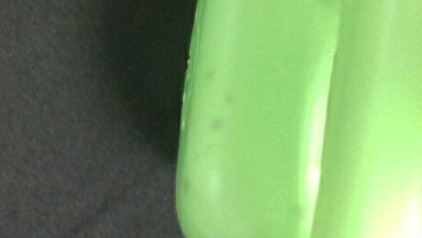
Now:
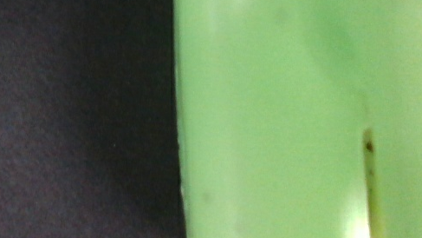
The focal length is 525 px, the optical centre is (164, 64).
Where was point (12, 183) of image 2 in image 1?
[37, 81]
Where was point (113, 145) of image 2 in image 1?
[129, 67]
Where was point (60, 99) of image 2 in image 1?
[92, 19]
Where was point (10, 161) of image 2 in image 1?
[40, 62]
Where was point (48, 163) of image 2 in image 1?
[71, 70]
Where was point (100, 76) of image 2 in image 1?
[129, 6]
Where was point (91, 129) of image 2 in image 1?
[113, 50]
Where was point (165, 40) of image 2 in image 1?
out of view
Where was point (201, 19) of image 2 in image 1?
out of view
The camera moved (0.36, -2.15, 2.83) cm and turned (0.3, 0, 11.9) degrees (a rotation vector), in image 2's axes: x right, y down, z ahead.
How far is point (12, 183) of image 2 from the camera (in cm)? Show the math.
In image 1: (37, 81)
Lens distortion: small
Corrected for the turn = (37, 81) rotated by (-0.3, 0, -11.9) degrees = (43, 110)
Disparity in y = 110 - 183 = -73 px
Pixels from centre = 110 - 64 = 46 px
Depth = (focal length * move down - pixels from centre * move ahead) / disparity = (525 * (-2.15) - 46 * 2.83) / (-73) = (-1128.75 - 130.18) / (-73) = -1258.93 / (-73) = 17.2 cm
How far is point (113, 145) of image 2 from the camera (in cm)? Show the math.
In image 1: (129, 67)
Lens distortion: small
Corrected for the turn = (129, 67) rotated by (-0.3, 0, -11.9) degrees = (131, 77)
Disparity in y = 77 - 145 = -68 px
Pixels from centre = 77 - 64 = 13 px
Depth = (focal length * move down - pixels from centre * move ahead) / disparity = (525 * (-2.15) - 13 * 2.83) / (-68) = (-1128.75 - 36.79) / (-68) = -1165.54 / (-68) = 17.1 cm
